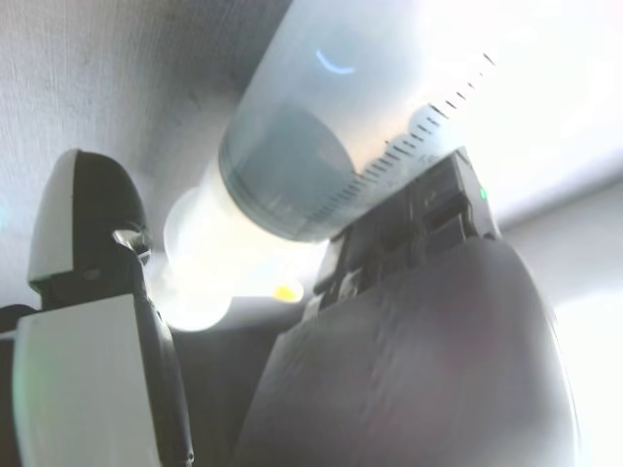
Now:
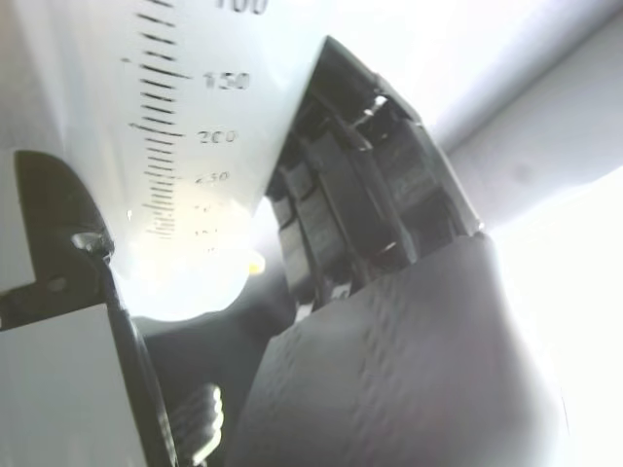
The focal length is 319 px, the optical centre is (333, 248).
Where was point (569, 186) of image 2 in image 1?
[607, 292]
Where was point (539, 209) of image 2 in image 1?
[576, 306]
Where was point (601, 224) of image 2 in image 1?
out of view
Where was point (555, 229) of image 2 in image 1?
[588, 327]
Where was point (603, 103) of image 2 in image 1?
out of view
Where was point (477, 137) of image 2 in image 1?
[526, 227]
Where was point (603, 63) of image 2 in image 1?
out of view
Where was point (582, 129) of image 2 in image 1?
out of view
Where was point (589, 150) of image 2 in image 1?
out of view
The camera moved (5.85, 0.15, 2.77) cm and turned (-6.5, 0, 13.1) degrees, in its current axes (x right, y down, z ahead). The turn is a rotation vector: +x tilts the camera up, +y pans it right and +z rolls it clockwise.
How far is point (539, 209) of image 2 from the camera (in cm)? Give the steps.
In image 1: (576, 306)
Lens distortion: small
Without the rotation = (576, 306) rotated by (6.5, 0, -13.1) degrees = (578, 214)
Disparity in x = 578 − 539 = 39 px
Pixels from centre = 578 − 333 = 245 px
Depth = (focal length × move right − pixels from centre × move ahead) / disparity = (319 × 5.85 − 245 × 2.77) / 39 = (1866.15 − 678.65) / 39 = 1187.5 / 39 = 30.4 cm
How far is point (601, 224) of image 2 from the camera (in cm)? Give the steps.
In image 1: out of view, so can't triangulate
Depth ≈ 27.0 cm
